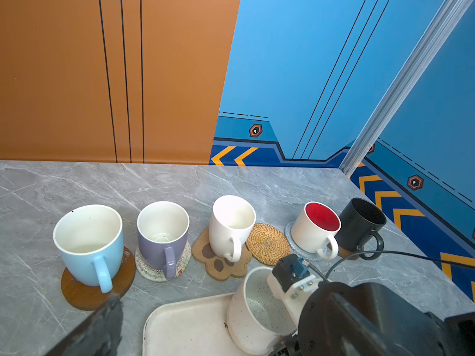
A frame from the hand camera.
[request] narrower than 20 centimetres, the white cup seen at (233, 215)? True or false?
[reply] True
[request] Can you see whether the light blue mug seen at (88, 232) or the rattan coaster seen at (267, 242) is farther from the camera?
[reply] The rattan coaster
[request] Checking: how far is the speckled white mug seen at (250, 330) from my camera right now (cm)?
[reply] 28.4 centimetres
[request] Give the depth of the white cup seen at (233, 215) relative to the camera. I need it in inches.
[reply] 17.4 inches
